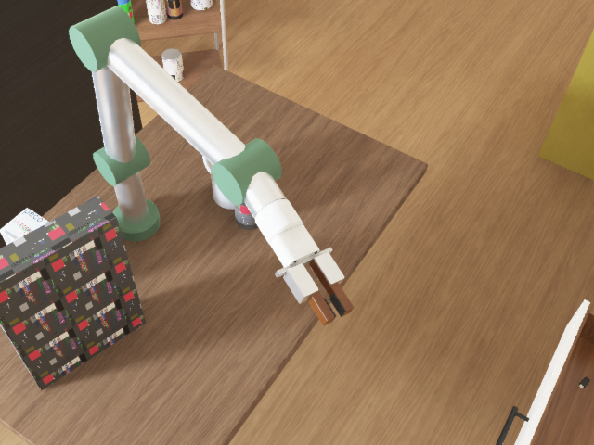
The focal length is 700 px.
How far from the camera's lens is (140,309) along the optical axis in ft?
3.992

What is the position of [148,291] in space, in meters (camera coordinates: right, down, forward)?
(-0.276, 0.129, 1.300)

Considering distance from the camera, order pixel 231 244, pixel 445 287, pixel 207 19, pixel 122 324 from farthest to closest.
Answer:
pixel 207 19 → pixel 445 287 → pixel 231 244 → pixel 122 324

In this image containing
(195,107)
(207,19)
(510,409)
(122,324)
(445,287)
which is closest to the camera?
(195,107)

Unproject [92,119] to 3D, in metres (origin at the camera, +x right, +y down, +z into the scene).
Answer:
(-0.557, -0.282, 1.897)

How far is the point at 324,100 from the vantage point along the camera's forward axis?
2668 mm

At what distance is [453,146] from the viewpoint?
2540 millimetres

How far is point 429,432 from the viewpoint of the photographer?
1873mm

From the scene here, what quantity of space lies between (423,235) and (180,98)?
144.4 centimetres

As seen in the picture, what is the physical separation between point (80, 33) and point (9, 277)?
0.348 metres

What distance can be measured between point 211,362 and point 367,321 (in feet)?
3.070

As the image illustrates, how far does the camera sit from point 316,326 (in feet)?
6.760

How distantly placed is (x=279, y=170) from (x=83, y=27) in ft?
1.100

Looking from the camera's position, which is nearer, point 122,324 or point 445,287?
point 122,324

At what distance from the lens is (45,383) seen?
1.165 m

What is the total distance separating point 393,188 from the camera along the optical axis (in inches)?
58.11

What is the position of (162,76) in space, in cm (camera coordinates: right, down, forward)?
(-18.9, -20.6, 98.3)

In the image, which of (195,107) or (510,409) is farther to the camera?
(510,409)

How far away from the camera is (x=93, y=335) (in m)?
1.170

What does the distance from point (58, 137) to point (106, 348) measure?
31.08 inches

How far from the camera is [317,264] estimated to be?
939 mm

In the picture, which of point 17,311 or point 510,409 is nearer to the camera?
point 17,311

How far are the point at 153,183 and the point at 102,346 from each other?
393mm
